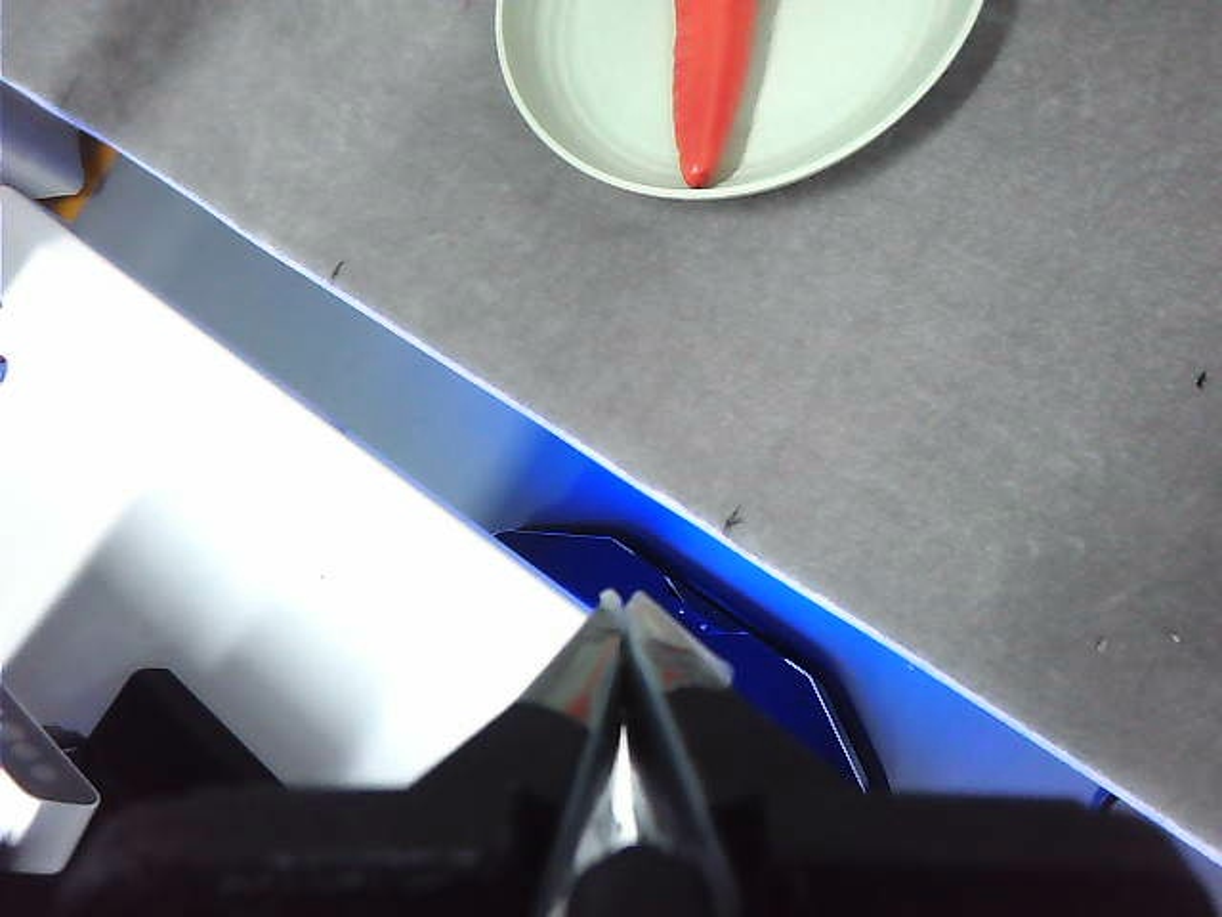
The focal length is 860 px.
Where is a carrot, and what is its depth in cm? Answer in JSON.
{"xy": [715, 29], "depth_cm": 33.5}
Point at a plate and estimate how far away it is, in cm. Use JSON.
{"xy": [842, 67], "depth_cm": 34.1}
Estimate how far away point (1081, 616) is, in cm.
28.2
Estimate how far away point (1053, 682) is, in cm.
28.0
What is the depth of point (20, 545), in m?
0.419
